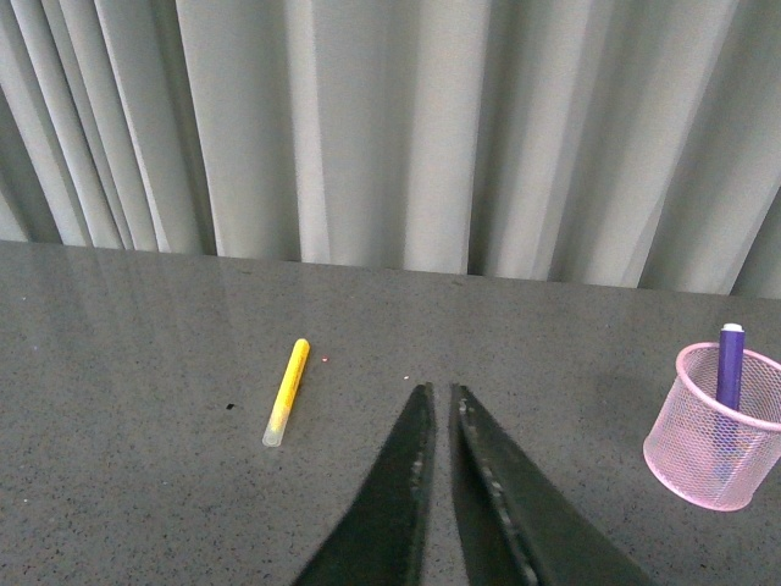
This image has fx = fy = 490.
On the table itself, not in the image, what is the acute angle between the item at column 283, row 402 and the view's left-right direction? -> 86 deg.
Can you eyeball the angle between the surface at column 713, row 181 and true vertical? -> 3 deg.
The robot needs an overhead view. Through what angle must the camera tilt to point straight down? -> 60 deg.
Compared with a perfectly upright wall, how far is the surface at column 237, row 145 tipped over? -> 6 deg.
